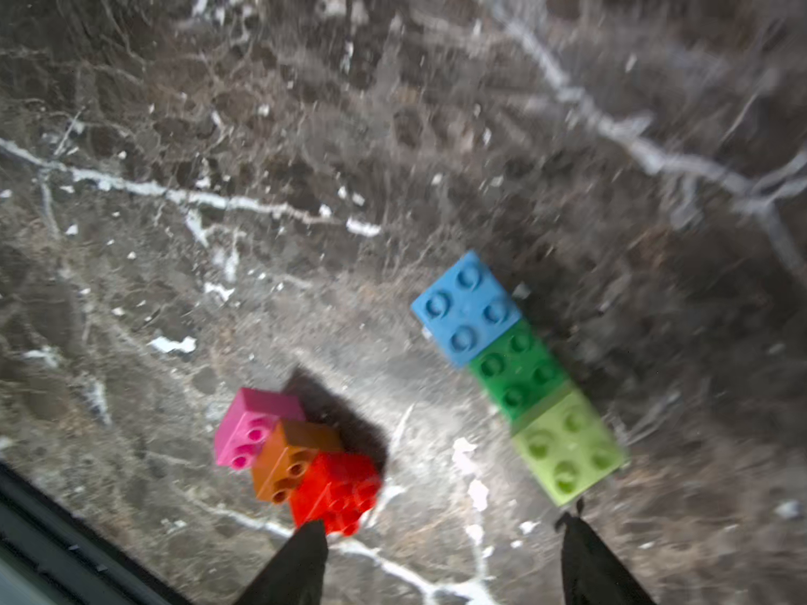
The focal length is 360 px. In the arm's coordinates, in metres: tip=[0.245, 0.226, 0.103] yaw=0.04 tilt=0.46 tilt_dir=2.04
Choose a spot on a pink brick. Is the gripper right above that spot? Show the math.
Pink brick: at (256, 427)
Where the gripper would land: (475, 427)
Error right in the picture: about -0.100 m
Error up in the picture: about 0.004 m
Picture right, in the arm's axes = (cos(yaw), sin(yaw)) = (cos(0.04), sin(0.04)) = (0.999, 0.040)
Picture up, in the arm's axes = (-sin(yaw), cos(yaw)) = (-0.040, 0.999)
Move = error right * picture right + error up * picture up = -0.100 * (0.999, 0.040) + 0.004 * (-0.040, 0.999) = (-0.100, 0.000) m
Goal = tip + move = (0.245, 0.226) + (-0.100, 0.000) = (0.145, 0.226) m
Distance to move = sqrt((-0.100)^2 + 0.000^2) = 0.100 m
Lined up (within 0.02 m)? 0.100 >= 0.02, so no
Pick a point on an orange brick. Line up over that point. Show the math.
Orange brick: at (290, 463)
Where the gripper would land: (475, 427)
Error right in the picture: about -0.081 m
Error up in the picture: about -0.011 m
Picture right, in the arm's axes = (cos(yaw), sin(yaw)) = (cos(0.04), sin(0.04)) = (0.999, 0.040)
Picture up, in the arm's axes = (-sin(yaw), cos(yaw)) = (-0.040, 0.999)
Move = error right * picture right + error up * picture up = -0.081 * (0.999, 0.040) + (-0.011) * (-0.040, 0.999) = (-0.080, -0.014) m
Goal = tip + move = (0.245, 0.226) + (-0.080, -0.014) = (0.165, 0.212) m
Distance to move = sqrt((-0.080)^2 + (-0.014)^2) = 0.081 m
Lined up before the move (within 0.02 m)? 0.081 >= 0.02, so no
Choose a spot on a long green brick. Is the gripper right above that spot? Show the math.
Long green brick: at (516, 368)
Where the gripper would land: (475, 427)
Error right in the picture: about 0.019 m
Error up in the picture: about 0.032 m
Picture right, in the arm's axes = (cos(yaw), sin(yaw)) = (cos(0.04), sin(0.04)) = (0.999, 0.040)
Picture up, in the arm's axes = (-sin(yaw), cos(yaw)) = (-0.040, 0.999)
Move = error right * picture right + error up * picture up = 0.019 * (0.999, 0.040) + 0.032 * (-0.040, 0.999) = (0.018, 0.033) m
Goal = tip + move = (0.245, 0.226) + (0.018, 0.033) = (0.263, 0.259) m
Distance to move = sqrt(0.018^2 + 0.033^2) = 0.038 m
Lined up (within 0.02 m)? 0.038 >= 0.02, so no
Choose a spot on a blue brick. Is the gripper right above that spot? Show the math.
Blue brick: at (466, 307)
Where the gripper would land: (475, 427)
Error right in the picture: about -0.001 m
Error up in the picture: about 0.057 m
Picture right, in the arm's axes = (cos(yaw), sin(yaw)) = (cos(0.04), sin(0.04)) = (0.999, 0.040)
Picture up, in the arm's axes = (-sin(yaw), cos(yaw)) = (-0.040, 0.999)
Move = error right * picture right + error up * picture up = -0.001 * (0.999, 0.040) + 0.057 * (-0.040, 0.999) = (-0.003, 0.057) m
Goal = tip + move = (0.245, 0.226) + (-0.003, 0.057) = (0.242, 0.283) m
Distance to move = sqrt((-0.003)^2 + 0.057^2) = 0.057 m
Lined up (within 0.02 m)? 0.057 >= 0.02, so no
